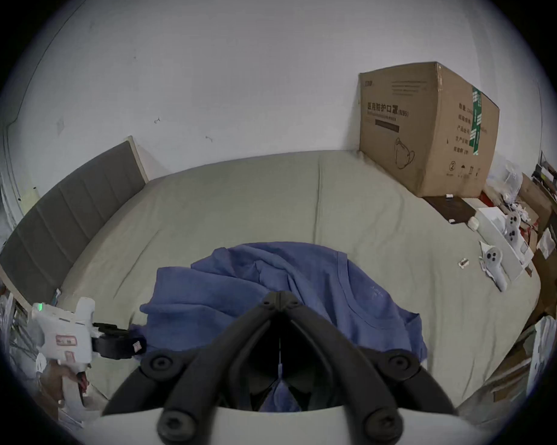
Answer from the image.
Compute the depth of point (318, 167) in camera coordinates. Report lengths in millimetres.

721

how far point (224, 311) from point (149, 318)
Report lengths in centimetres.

17.1

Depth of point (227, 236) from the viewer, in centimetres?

42.6

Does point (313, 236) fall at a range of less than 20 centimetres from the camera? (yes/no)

No

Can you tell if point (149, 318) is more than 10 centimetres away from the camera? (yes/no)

Yes

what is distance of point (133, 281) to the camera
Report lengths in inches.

12.6

